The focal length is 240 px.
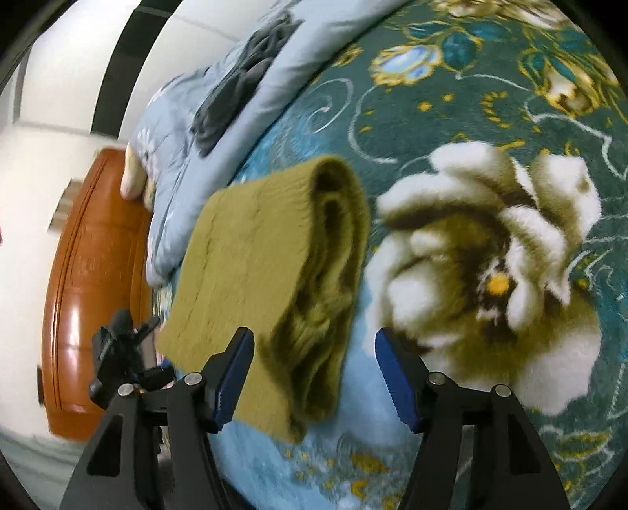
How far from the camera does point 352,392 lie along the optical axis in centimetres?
14.6

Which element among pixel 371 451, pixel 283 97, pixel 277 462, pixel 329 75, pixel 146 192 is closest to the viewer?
pixel 371 451

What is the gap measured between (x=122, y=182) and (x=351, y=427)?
4.892 feet

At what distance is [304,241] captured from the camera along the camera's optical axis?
13.9cm

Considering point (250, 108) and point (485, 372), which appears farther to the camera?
point (250, 108)

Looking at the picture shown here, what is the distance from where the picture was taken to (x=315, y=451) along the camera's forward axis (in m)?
0.159

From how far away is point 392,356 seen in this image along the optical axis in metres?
0.089

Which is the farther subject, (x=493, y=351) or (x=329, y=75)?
(x=329, y=75)

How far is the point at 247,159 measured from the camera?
1.153 ft

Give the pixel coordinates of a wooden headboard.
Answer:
(90, 274)

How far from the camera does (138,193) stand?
3.486 ft

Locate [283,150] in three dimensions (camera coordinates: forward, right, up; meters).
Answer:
(0.270, -0.036, 0.146)

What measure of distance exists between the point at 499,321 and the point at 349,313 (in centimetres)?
9.3

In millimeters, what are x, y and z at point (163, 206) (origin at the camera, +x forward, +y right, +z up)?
(622, -464, 191)

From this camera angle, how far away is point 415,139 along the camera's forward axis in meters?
0.136

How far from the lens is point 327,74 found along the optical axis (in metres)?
0.229

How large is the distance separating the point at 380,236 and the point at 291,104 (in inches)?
10.09

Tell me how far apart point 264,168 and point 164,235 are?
412mm
